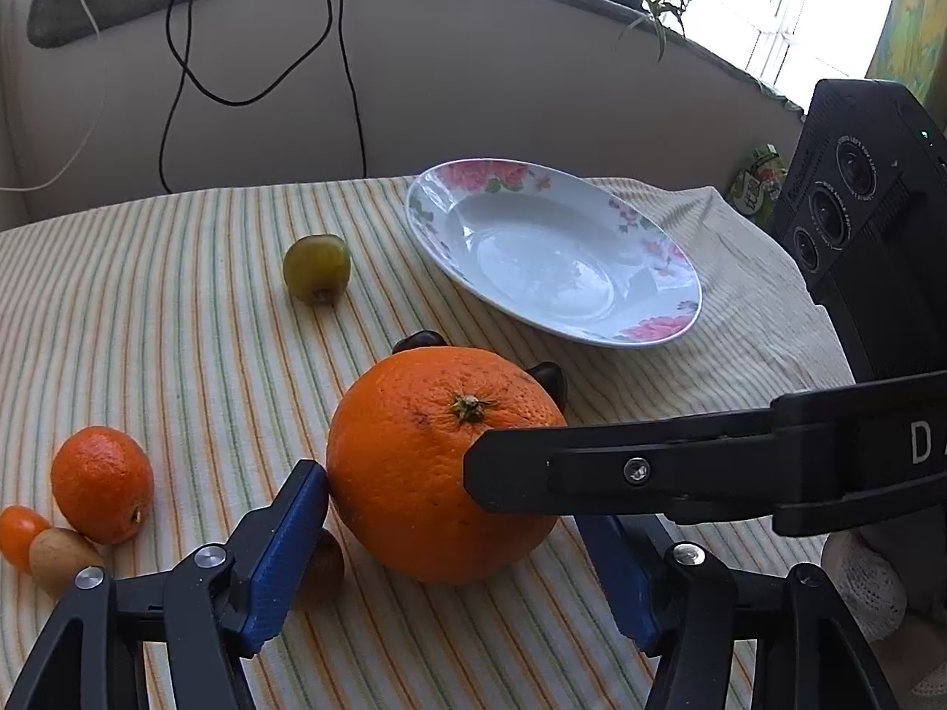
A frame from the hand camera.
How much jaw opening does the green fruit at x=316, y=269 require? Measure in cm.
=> 3.3
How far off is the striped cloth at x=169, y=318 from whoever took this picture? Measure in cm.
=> 18.1
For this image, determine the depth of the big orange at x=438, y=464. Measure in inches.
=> 4.0
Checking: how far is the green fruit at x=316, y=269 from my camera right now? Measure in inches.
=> 7.6
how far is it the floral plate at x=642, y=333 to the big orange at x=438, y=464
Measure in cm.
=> 14.1
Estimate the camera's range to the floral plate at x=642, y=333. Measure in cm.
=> 20.0
